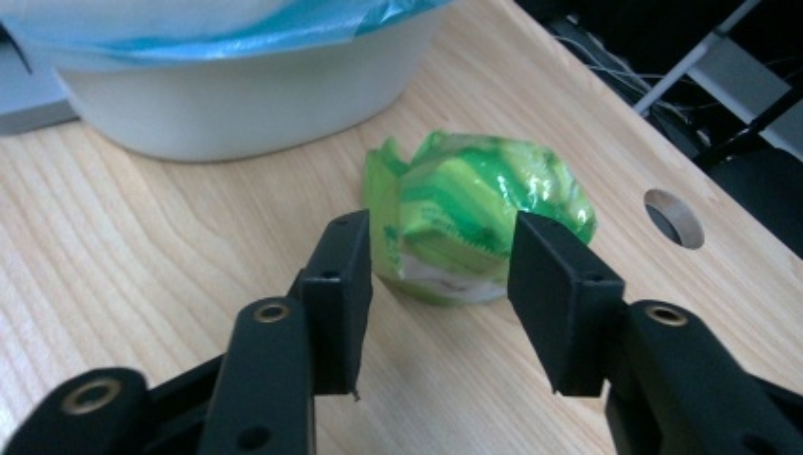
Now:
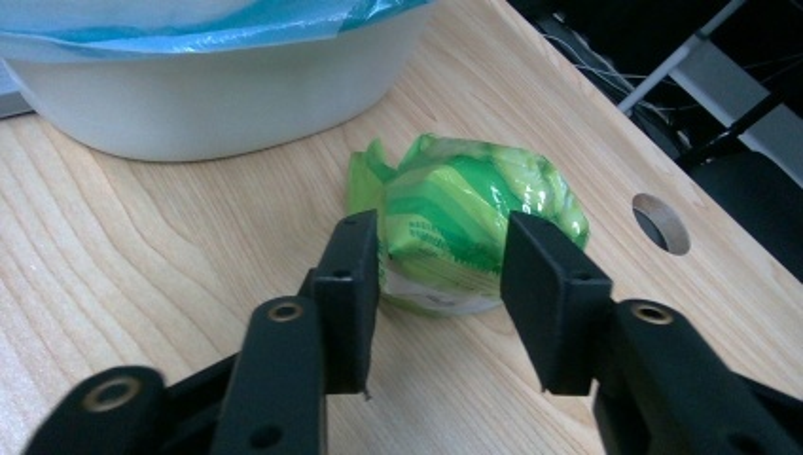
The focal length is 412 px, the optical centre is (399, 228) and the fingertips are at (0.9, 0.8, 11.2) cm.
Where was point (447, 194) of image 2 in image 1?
[457, 183]
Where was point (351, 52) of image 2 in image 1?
[365, 55]
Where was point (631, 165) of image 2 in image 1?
[644, 162]
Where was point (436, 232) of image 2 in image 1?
[446, 217]
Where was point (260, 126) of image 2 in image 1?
[281, 126]
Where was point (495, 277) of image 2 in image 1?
[503, 262]
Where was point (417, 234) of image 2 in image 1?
[428, 218]
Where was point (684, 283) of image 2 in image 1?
[698, 276]
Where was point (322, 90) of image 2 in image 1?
[339, 91]
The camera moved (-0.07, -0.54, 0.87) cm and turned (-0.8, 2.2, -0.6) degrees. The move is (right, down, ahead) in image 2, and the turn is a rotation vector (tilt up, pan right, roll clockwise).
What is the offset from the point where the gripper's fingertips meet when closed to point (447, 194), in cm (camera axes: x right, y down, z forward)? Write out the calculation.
Same point in image 1: (457, 183)
Lens distortion: small
Without the rotation = (457, 183) rotated by (0.8, -2.2, 0.6) degrees = (442, 178)
Disparity in y = 178 - 194 = -16 px
Pixels from centre = 178 - 228 = -50 px
Depth = (focal length × move down - pixels from centre × move ahead) / disparity = (412 × (-0.54) - (-50) × 0.87) / (-16) = (-222.48 - (-43.5)) / (-16) = -178.98 / (-16) = 11.2 cm
Right of the camera = (x - centre x) × depth / focal length = (447 - 399) × 11.2 / 412 = 1.3 cm
Down from the camera = (y - centre y) × depth / focal length = (194 - 228) × 11.2 / 412 = -0.9 cm
Offset = (right, down, depth) - fingertips = (1.3, -0.9, 11.2) - (0.9, 0.8, 11.2) = (0.4, -1.7, 0.0) cm
Between the fingers? maybe
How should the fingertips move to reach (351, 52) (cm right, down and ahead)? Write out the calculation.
Same point in image 1: (365, 55)
Lens distortion: small
Without the rotation = (365, 55) rotated by (0.8, -2.2, 0.6) degrees = (351, 47)
Disparity in y = 47 - 52 = -5 px, too small to triangulate
Depth by eye ≈ 16.2 cm
Right of the camera = (x - centre x) × depth / focal length = (351 - 399) × 16.2 / 412 = -1.9 cm
Down from the camera = (y - centre y) × depth / focal length = (52 - 228) × 16.2 / 412 = -6.9 cm
Offset = (right, down, depth) - fingertips = (-1.9, -6.9, 16.2) - (0.9, 0.8, 11.2) = (-2.8, -7.7, 5.0) cm
Between the fingers? no
